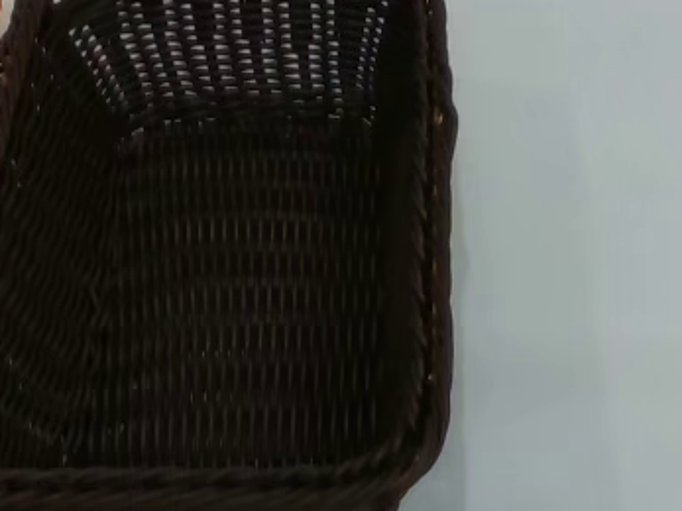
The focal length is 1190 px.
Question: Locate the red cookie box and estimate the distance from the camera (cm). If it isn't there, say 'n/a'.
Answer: n/a

Question: Any black basket in view? Answer yes or no.
Answer: Yes.

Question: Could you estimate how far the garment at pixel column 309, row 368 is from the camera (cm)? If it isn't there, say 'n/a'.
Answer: n/a

